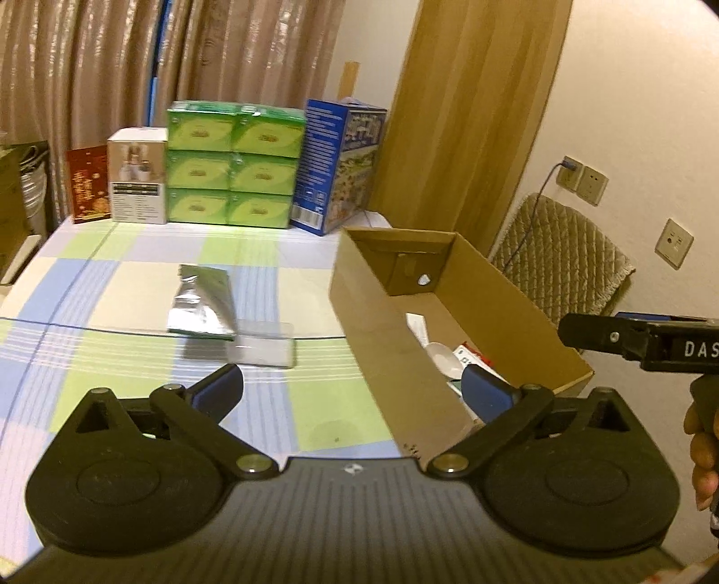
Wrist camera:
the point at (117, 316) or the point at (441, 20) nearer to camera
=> The closer one is the point at (117, 316).
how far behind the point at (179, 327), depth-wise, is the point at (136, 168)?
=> Close to 6.8 in.
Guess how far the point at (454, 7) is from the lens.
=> Looks like 23.2 in.
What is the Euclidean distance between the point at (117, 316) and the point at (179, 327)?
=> Best guess: 5.6 in.
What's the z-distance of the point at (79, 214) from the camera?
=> About 20.8 in from the camera.
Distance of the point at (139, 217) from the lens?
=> Its depth is about 23.3 in.
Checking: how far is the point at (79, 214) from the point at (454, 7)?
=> Around 39.1 in.
